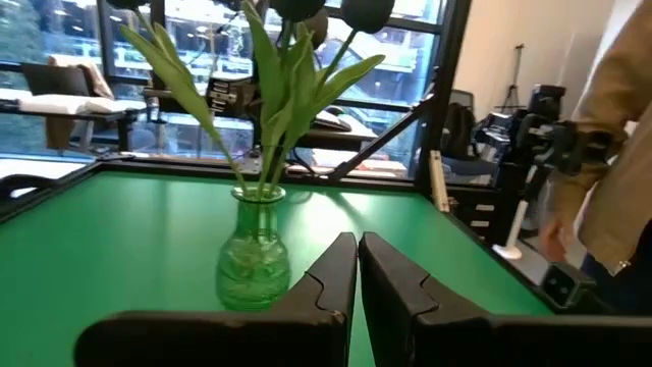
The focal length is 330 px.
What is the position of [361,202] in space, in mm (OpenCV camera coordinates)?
(70, 34, 720)

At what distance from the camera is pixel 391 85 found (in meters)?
3.834

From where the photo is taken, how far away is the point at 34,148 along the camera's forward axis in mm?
2714

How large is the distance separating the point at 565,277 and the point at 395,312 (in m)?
0.440

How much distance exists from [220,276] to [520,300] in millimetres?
373

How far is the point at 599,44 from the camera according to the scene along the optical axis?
3074mm

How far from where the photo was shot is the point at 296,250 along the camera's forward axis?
49.8cm

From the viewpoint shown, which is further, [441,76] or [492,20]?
[492,20]

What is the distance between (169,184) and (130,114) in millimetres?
1990

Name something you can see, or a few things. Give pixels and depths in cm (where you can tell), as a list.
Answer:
- tan sleeve (608, 104)
- green vase (253, 256): 30.9 cm

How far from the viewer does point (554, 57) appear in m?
3.245

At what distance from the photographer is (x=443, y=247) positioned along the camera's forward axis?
55.5cm

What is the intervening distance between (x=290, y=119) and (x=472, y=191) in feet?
2.293

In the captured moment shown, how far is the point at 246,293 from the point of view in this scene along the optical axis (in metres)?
0.308

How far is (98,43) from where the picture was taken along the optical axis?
9.638 ft

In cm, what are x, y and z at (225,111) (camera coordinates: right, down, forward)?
(-17.7, -12.8, 56.3)

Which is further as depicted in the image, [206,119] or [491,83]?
[491,83]

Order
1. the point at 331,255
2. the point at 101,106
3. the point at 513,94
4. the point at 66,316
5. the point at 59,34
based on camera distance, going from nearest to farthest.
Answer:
1. the point at 331,255
2. the point at 66,316
3. the point at 101,106
4. the point at 59,34
5. the point at 513,94
